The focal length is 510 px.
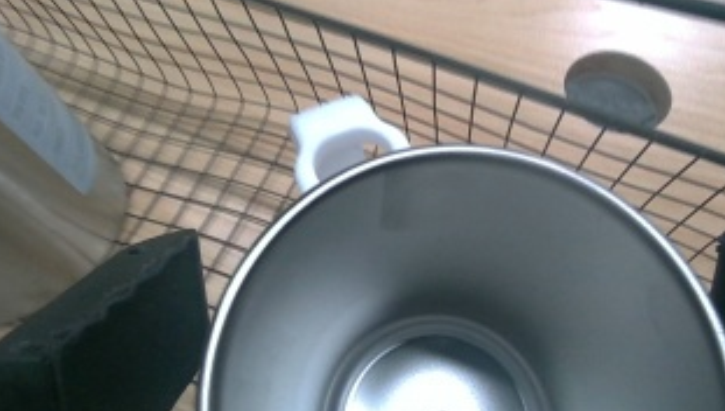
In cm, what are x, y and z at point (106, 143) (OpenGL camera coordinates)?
(-11.4, 2.8, -23.8)

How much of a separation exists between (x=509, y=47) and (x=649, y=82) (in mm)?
70

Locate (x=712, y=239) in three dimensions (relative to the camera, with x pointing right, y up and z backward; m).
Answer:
(0.141, -0.014, -0.191)

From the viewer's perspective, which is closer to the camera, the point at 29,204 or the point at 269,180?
the point at 29,204

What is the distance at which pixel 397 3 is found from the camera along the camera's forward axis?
0.269 m

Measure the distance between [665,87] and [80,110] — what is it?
275 millimetres

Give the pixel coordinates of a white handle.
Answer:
[334,141]

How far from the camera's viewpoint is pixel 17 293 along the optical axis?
0.611 feet

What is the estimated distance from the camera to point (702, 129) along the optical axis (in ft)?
0.710

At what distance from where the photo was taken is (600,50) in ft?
0.798

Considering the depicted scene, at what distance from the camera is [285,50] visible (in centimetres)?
25.7

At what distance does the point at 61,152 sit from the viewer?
0.178 meters

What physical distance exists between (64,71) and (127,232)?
0.101m

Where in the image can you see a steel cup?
(465,402)

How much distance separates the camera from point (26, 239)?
0.175 metres

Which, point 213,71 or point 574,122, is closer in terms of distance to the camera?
point 574,122

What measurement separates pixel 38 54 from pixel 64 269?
0.441ft

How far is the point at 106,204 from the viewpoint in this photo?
0.203 m
